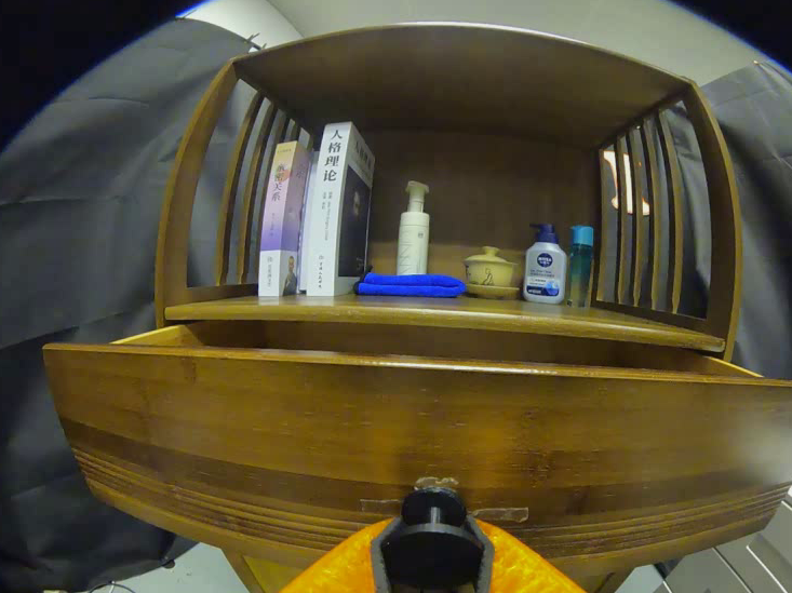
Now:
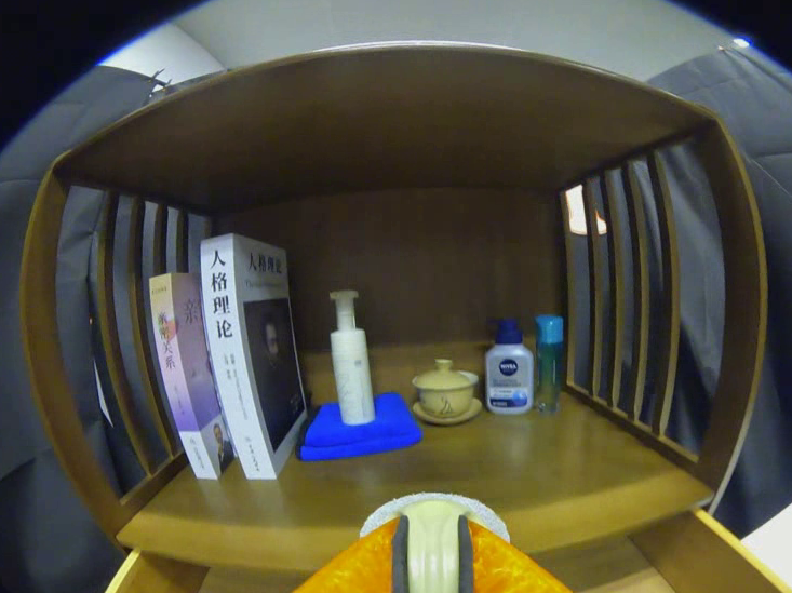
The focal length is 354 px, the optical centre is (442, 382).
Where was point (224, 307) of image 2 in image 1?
[334, 162]
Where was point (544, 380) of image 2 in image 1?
[574, 277]
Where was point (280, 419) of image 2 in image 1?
[346, 266]
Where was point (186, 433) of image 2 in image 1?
[267, 252]
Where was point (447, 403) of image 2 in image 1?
[490, 275]
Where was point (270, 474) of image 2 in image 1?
[329, 293]
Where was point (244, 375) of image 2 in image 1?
[335, 208]
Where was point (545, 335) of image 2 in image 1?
[577, 238]
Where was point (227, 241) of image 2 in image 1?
[346, 125]
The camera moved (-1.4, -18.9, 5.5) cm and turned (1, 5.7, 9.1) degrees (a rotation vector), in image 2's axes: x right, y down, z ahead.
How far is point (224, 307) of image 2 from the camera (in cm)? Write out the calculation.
Match in image 1: (334, 162)
Lens distortion: too large to triangulate
Depth by eye ≈ 25.8 cm
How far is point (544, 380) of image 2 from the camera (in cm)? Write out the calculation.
Match in image 1: (574, 277)
Lens distortion: too large to triangulate
Depth by eye ≈ 43.2 cm
